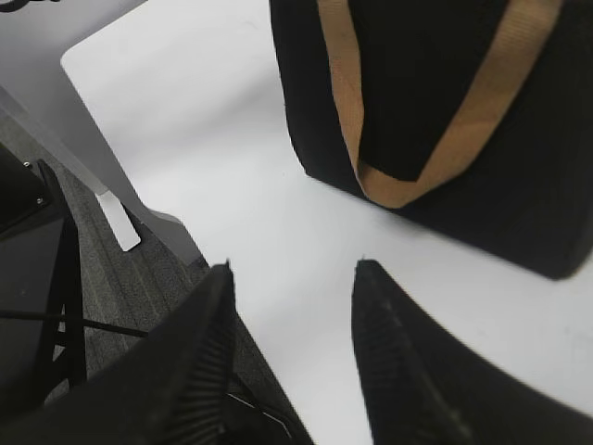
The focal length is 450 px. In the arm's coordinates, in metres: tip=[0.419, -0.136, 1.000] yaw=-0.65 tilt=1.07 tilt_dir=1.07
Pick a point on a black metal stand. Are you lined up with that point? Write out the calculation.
Black metal stand: at (37, 269)
Spot straight below the gripper: (381, 439)
Error right in the picture ≈ -0.304 m
Error up in the picture ≈ 0.158 m
Picture right, in the arm's axes = (cos(yaw), sin(yaw)) = (cos(-0.65), sin(-0.65)) = (0.796, -0.605)
Picture up, in the arm's axes = (-sin(yaw), cos(yaw)) = (0.605, 0.796)
Move = error right × picture right + error up × picture up = -0.304 × (0.796, -0.605) + 0.158 × (0.605, 0.796) = (-0.146, 0.310) m
Goal = tip + move = (0.419, -0.136) + (-0.146, 0.310) = (0.273, 0.174) m
Distance to move = √((-0.146)² + 0.310²) = 0.343 m
Lined up (within 0.02 m)? 0.343 ≥ 0.02, so no
